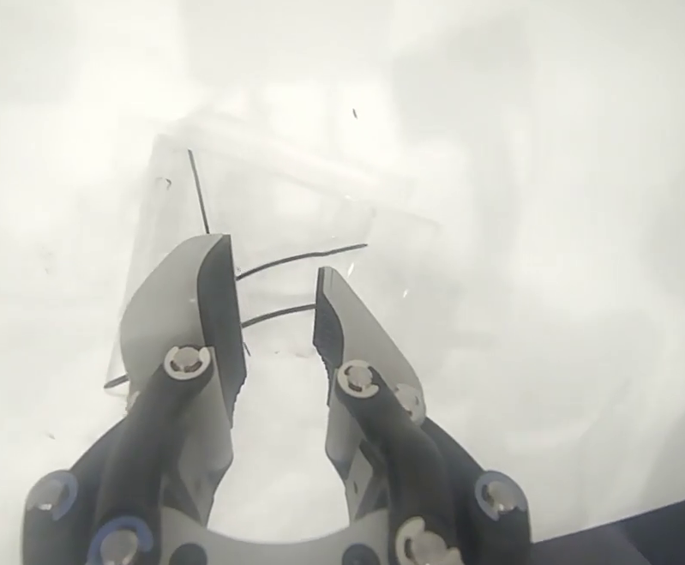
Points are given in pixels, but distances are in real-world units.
[INFO] direct distance the point at (222, 46)–the point at (654, 431): 367 millimeters
[INFO] depth reading for the point at (29, 215): 141 millimeters
[INFO] Euclidean distance the point at (432, 240) to the point at (671, 149): 123 millimeters
[INFO] more remote of the point at (671, 149) and the point at (392, 387): The point at (671, 149)
